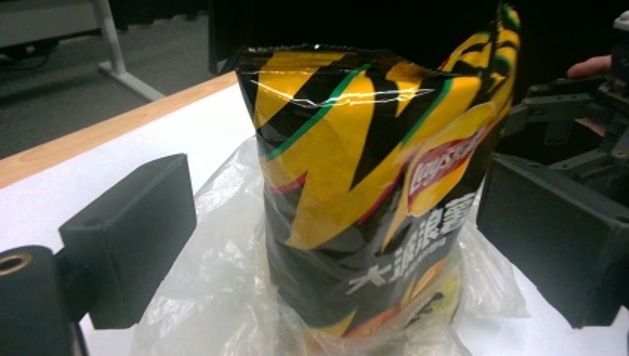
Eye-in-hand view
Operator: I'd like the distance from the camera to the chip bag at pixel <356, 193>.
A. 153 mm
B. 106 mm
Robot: B.
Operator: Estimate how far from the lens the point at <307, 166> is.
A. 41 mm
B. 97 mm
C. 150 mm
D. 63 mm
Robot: B.
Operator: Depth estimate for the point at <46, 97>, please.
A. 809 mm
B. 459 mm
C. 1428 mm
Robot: C.
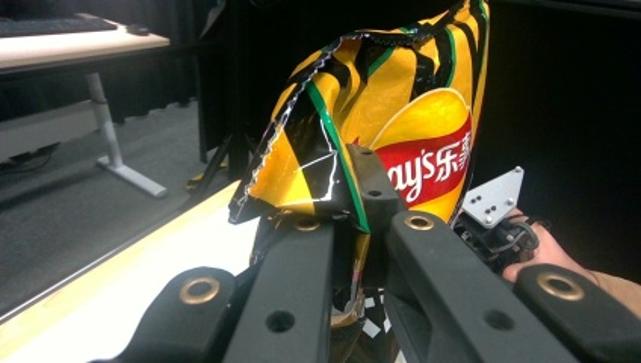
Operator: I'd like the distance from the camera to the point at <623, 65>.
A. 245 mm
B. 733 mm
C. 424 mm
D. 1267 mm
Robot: B.
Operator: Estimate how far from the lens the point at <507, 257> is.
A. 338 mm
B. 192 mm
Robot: A.
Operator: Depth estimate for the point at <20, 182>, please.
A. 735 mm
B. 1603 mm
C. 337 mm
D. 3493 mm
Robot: B.
